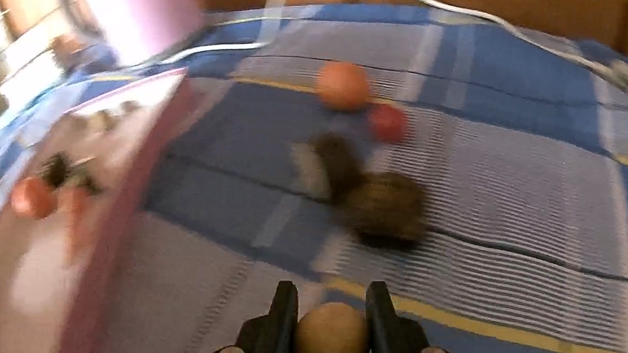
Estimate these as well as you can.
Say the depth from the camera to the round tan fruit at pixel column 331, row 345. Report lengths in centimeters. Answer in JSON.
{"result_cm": 9.3}
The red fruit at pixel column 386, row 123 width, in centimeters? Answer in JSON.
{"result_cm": 2.7}
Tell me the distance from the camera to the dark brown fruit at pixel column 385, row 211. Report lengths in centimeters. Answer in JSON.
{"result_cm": 16.4}
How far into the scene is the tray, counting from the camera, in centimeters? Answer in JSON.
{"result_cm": 18.7}
